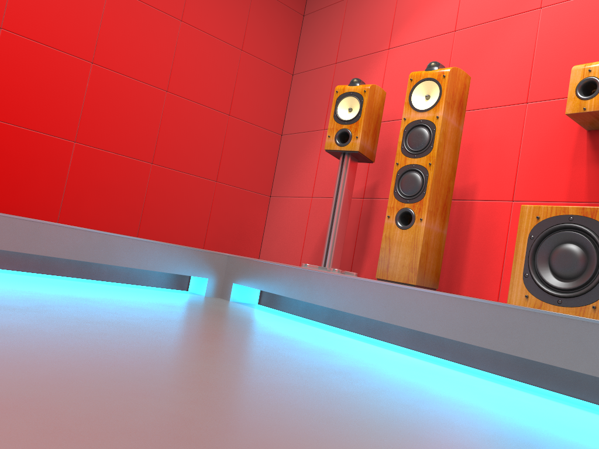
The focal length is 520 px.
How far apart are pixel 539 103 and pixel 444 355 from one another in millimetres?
1363

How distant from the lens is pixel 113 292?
2.27 metres

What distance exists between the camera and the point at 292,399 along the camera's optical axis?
1.00 m

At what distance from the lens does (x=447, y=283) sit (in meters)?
2.73

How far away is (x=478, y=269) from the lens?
261 cm

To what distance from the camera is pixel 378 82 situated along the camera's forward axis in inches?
134

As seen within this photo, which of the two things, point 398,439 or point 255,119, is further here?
point 255,119

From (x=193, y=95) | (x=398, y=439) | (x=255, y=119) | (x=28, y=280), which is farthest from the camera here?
(x=255, y=119)

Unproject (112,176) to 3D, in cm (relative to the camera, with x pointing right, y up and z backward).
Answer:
(-118, 30, -328)

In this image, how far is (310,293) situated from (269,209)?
1.79 m

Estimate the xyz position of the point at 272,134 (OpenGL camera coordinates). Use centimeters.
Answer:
(-21, 71, -406)

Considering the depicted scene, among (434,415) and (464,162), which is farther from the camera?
(464,162)

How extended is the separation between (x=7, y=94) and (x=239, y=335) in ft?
7.10

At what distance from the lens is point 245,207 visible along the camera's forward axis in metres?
3.94

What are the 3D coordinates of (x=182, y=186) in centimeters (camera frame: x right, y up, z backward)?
(-81, 27, -360)

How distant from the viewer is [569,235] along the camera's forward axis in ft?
5.63

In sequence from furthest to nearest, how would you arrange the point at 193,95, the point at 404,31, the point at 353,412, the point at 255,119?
the point at 255,119
the point at 193,95
the point at 404,31
the point at 353,412

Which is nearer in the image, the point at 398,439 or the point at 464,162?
the point at 398,439

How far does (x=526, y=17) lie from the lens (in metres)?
2.68

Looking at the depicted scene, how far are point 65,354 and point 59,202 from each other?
2310mm

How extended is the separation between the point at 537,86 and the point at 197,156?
220cm

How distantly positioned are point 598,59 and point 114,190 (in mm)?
2755

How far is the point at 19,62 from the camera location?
292 centimetres
